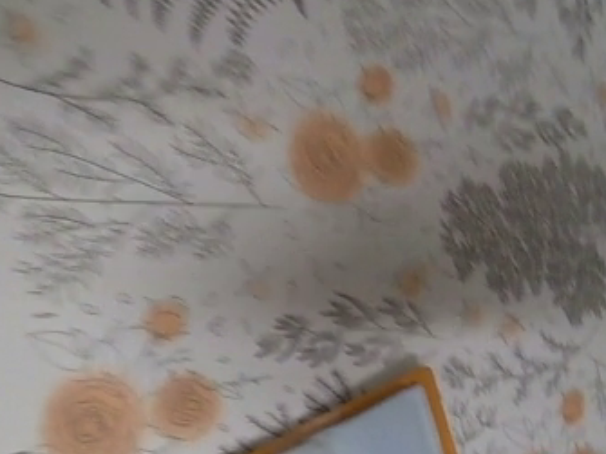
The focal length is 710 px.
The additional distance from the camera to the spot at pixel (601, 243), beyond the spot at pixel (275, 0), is 4.2 in.
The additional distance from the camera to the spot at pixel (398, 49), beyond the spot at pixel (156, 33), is 3.2 in.
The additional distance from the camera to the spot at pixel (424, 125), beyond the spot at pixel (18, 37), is 4.6 in.
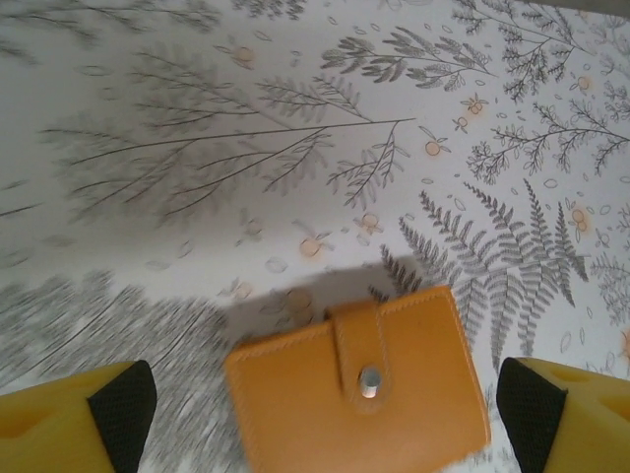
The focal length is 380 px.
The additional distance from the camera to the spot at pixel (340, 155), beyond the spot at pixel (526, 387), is 4.2 in.
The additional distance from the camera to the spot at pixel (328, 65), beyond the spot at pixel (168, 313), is 1.6 in.
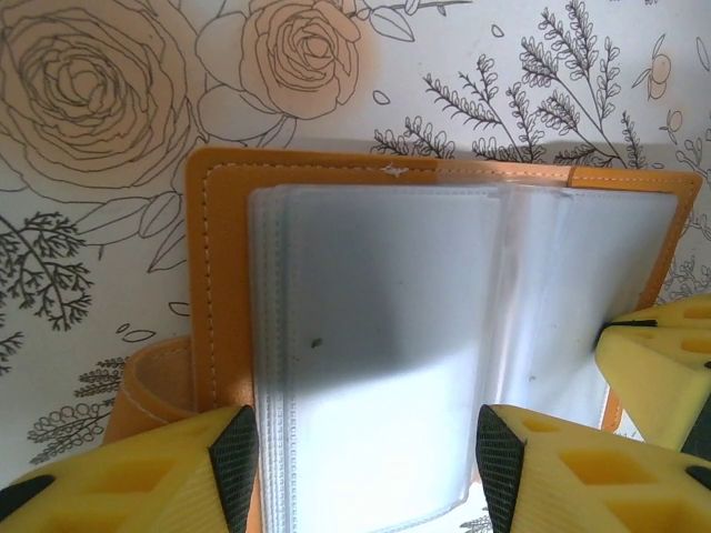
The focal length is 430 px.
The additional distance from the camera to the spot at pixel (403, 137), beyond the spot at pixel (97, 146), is 1.0 in.
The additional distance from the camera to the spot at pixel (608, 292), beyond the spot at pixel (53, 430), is 2.0 in.
